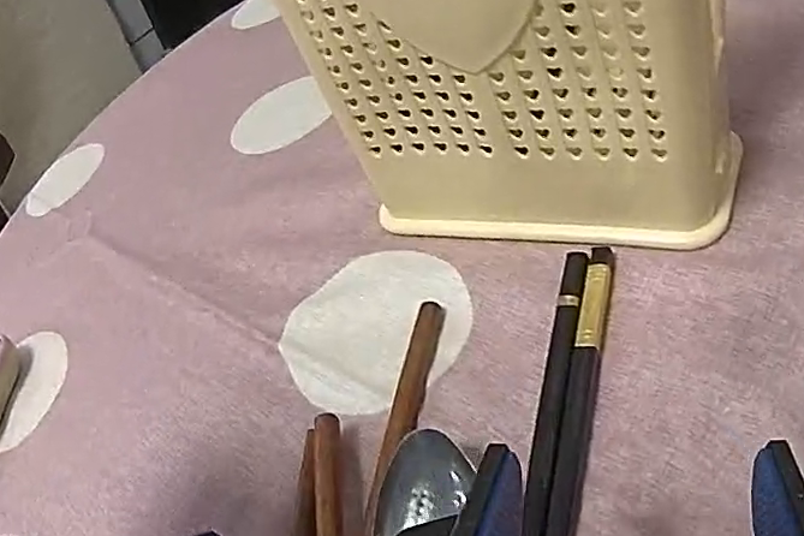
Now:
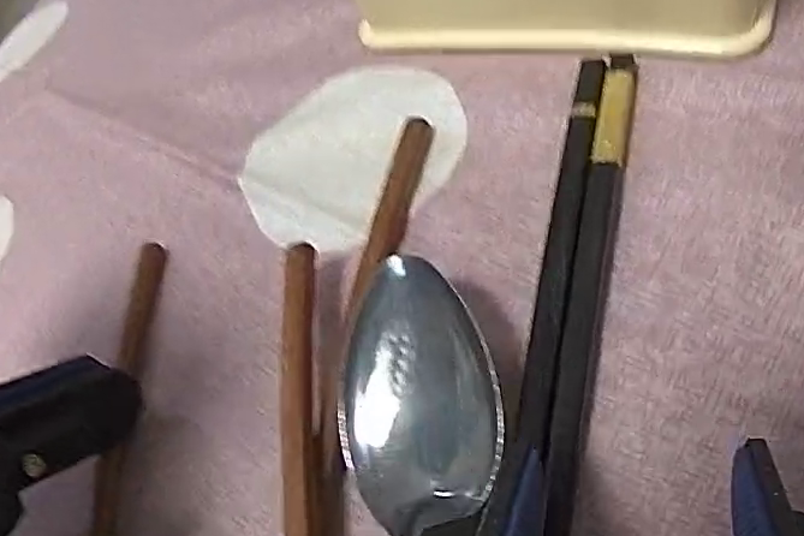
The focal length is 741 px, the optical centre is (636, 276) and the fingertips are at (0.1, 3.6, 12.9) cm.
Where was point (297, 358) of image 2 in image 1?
[332, 510]
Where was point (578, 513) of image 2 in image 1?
out of view
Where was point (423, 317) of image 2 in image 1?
[440, 479]
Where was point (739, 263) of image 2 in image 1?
[692, 432]
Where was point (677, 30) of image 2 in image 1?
[646, 225]
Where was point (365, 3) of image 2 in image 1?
[383, 191]
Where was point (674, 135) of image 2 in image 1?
[644, 322]
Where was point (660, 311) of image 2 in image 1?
[629, 472]
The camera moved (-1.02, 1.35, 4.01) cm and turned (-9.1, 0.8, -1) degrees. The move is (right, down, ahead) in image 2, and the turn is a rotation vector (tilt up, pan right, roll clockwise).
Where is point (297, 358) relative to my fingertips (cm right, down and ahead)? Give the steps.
In image 1: (332, 510)
Lens distortion: too large to triangulate
Estimated depth ≈ 15.1 cm
Right of the camera ≈ -7.5 cm
Down from the camera ≈ 1.8 cm
Offset = (right, down, depth) − fingertips = (-7.5, 1.8, 15.1) − (0.1, 3.6, 12.9) = (-7.6, -1.8, 2.2) cm
Is that point where the fingertips would close? no
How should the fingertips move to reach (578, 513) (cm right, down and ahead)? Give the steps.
In image 1: out of view, so can't triangulate
Estimated depth ≈ 13.4 cm
Right of the camera ≈ -1.1 cm
Down from the camera ≈ 4.5 cm
Offset = (right, down, depth) − fingertips = (-1.1, 4.5, 13.4) − (0.1, 3.6, 12.9) = (-1.2, 0.9, 0.5) cm
Is that point where the fingertips would close? yes
